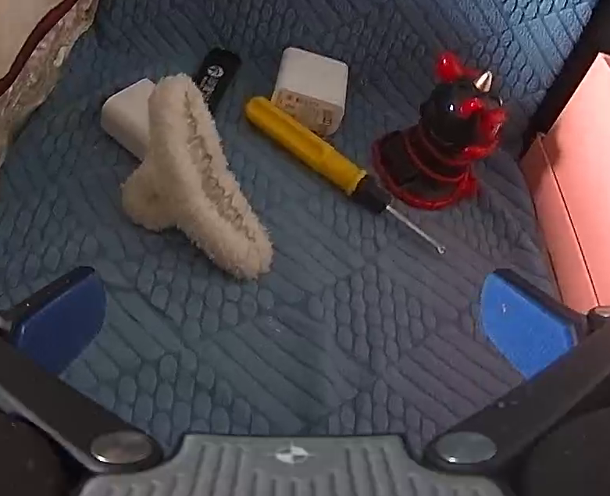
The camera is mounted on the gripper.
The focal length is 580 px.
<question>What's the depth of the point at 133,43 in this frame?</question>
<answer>Somewhere near 15.6 inches.</answer>
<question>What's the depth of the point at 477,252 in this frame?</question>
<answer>Somewhere near 14.8 inches.</answer>
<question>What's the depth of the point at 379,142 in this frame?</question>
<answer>Somewhere near 15.9 inches.</answer>
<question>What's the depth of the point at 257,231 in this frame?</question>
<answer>Somewhere near 12.5 inches.</answer>
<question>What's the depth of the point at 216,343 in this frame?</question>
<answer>Somewhere near 11.4 inches.</answer>
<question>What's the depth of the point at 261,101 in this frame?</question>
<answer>Somewhere near 14.8 inches.</answer>
